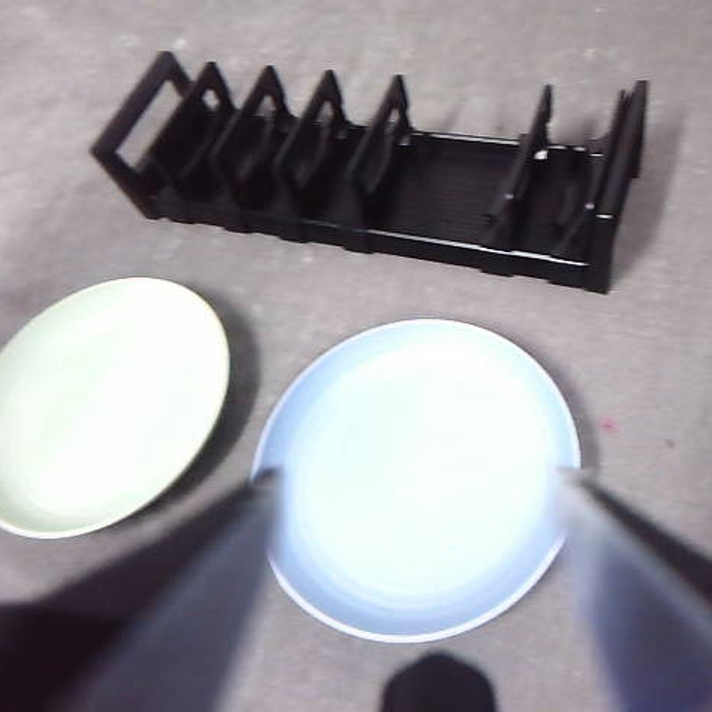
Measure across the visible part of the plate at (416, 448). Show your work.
Physical size ≈ 19.8 cm
Edges: (388, 326), (451, 634)
Size in the image = √((451 - 388)² + (634 - 326)²) = 314 px
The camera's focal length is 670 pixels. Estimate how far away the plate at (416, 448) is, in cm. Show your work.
Distance = focal length × physical size / size in the image = 670 × 19.8 / 314 = 42.2 cm
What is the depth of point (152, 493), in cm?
43.7
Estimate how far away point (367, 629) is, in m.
0.37
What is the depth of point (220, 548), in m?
0.10
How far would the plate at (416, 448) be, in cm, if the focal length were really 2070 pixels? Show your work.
Distance = focal length × physical size / size in the image = 2070 × 19.8 / 314 = 130.5 cm
